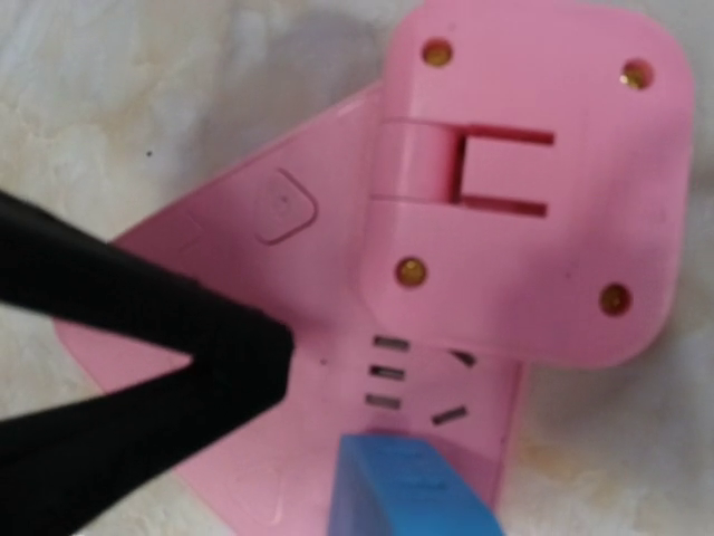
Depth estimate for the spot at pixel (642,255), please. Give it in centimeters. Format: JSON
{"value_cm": 9.1}

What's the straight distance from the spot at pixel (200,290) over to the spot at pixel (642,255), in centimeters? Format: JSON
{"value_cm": 7.4}

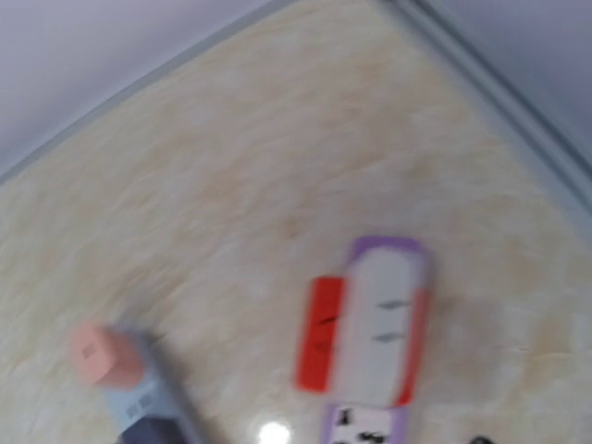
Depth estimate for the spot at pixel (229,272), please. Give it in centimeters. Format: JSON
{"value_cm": 36.6}

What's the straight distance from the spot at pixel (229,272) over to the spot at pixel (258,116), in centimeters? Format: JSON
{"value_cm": 14.9}

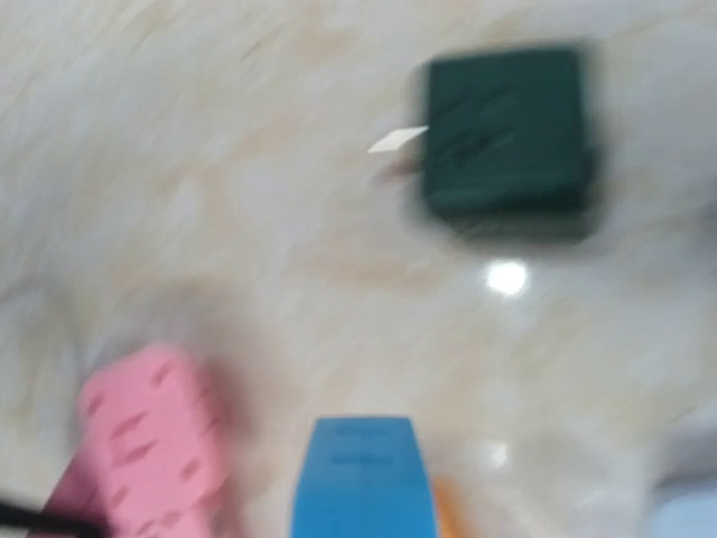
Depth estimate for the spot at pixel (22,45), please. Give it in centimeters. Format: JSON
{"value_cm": 37.3}

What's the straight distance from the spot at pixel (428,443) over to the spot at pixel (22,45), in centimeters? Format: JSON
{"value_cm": 39.3}

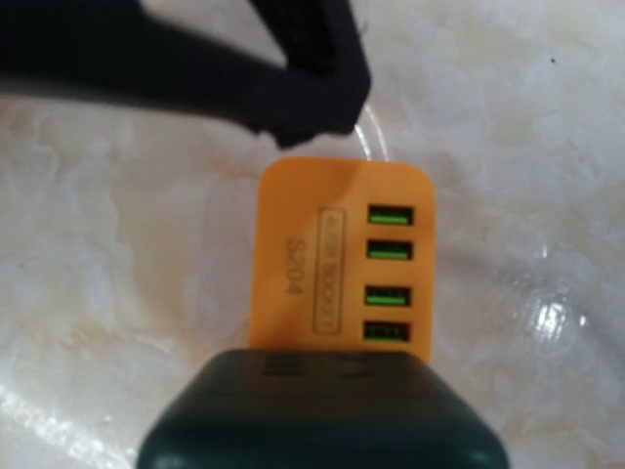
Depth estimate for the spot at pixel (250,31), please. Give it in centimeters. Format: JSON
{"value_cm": 16.9}

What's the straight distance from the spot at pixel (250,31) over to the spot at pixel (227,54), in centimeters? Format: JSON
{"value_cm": 11.7}

